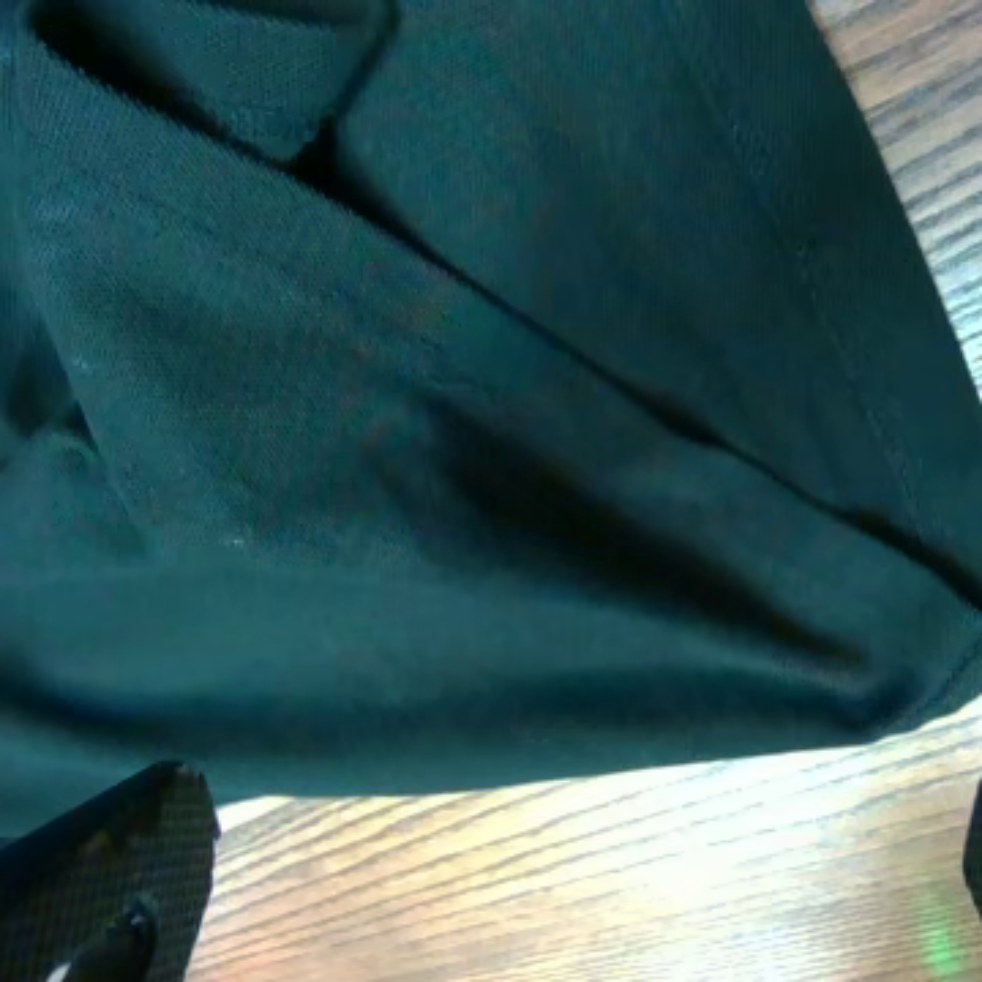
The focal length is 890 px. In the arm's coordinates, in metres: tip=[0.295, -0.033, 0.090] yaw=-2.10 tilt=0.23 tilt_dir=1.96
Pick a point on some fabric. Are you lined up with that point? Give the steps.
Fabric: pixel (358, 437)
Spot straight below the gripper: (662, 382)
Gap right in the image ≈ -0.062 m
Gap up in the image ≈ -0.014 m
Image right, in the arm's axes = (cos(yaw), sin(yaw)) = (cos(-2.10), sin(-2.10)) = (-0.505, -0.863)
Image up, in the arm's axes = (-sin(yaw), cos(yaw)) = (0.863, -0.505)
Move = gap right * image right + gap up * image up = -0.062 * (-0.505, -0.863) + (-0.014) * (0.863, -0.505) = (0.019, 0.061) m
New position = tip + move = (0.295, -0.033) + (0.019, 0.061) = (0.314, 0.028) m
Length of the move = sqrt(0.019^2 + 0.061^2) = 0.064 m
Lined up (within 0.02 m)? 0.064 >= 0.02, so no
